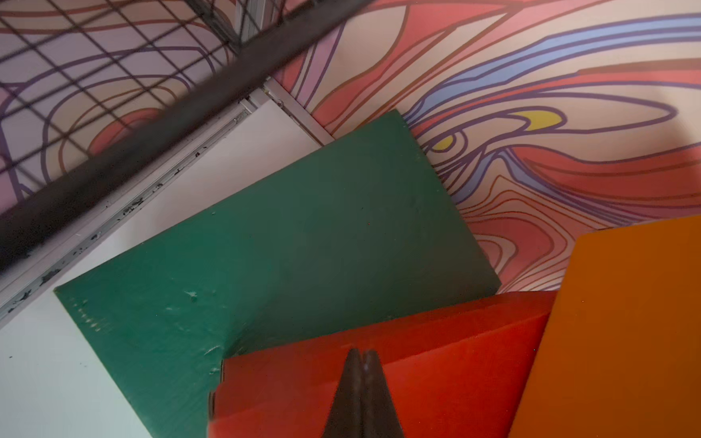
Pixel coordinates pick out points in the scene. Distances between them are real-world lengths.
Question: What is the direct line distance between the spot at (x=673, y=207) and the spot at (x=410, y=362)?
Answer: Approx. 32.0 cm.

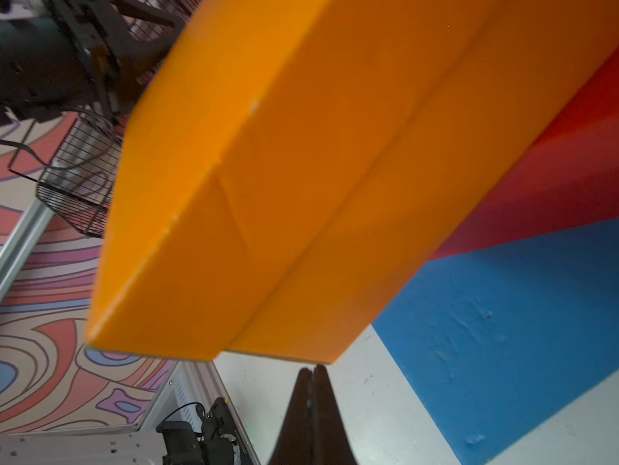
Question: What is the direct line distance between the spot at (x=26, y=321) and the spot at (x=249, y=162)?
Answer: Approx. 70.0 cm.

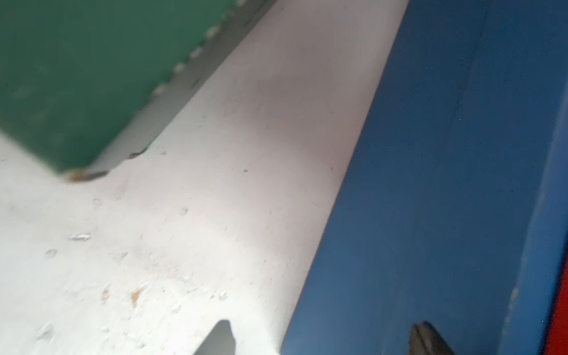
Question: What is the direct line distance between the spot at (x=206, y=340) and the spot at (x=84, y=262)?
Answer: Approx. 10.0 cm.

